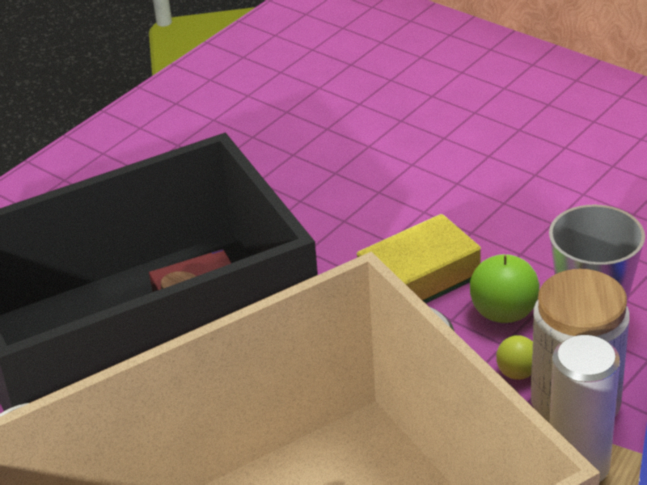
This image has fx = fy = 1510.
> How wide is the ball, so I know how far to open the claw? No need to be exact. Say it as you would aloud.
Three centimetres.
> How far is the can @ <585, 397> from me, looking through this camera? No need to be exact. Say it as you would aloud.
One hundred twenty-one centimetres.
